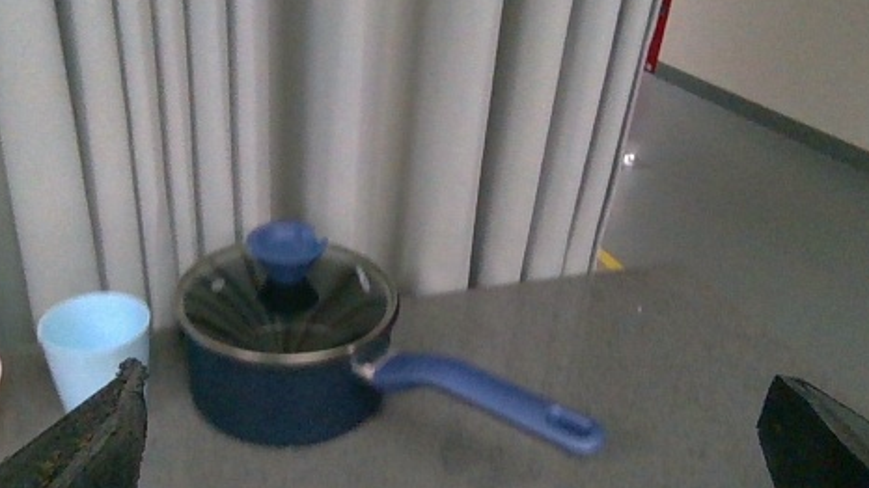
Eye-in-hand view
[request] I need to line up with the pot at (x=286, y=315). How far sideways?
[reply] 0.084 m left
